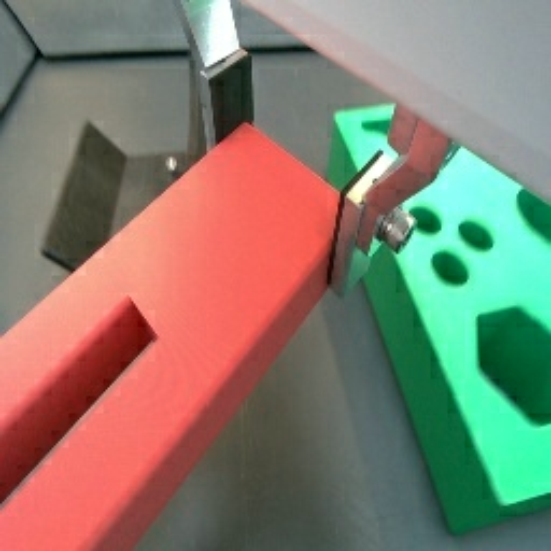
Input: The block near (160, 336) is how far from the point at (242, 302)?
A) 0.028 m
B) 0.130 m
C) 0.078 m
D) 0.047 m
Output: A
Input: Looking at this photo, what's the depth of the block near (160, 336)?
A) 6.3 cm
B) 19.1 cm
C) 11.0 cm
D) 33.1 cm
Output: C
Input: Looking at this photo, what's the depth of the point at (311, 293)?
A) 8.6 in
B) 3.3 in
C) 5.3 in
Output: C
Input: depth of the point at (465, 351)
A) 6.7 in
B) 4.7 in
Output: A
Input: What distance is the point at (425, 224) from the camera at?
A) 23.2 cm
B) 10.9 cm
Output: A
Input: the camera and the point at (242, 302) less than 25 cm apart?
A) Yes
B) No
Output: A
